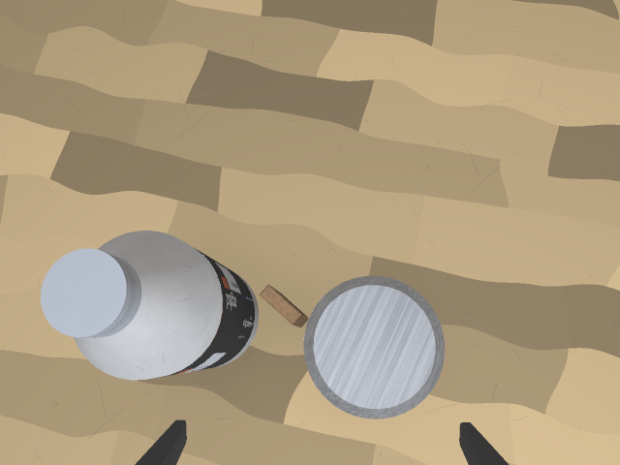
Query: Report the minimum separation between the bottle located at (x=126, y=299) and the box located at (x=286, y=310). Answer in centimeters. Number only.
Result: 1.0
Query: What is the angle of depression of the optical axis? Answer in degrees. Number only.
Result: 77
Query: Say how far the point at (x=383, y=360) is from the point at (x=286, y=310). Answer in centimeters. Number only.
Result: 9.4
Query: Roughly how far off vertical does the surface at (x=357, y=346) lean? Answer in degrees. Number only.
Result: 90
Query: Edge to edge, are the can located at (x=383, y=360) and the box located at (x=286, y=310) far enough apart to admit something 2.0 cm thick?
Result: nope
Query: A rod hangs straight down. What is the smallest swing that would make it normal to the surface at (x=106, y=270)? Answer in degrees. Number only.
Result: 0
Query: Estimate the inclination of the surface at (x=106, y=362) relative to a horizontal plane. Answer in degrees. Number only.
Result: 60
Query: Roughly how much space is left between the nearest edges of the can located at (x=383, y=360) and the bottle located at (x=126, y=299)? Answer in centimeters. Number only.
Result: 4.1
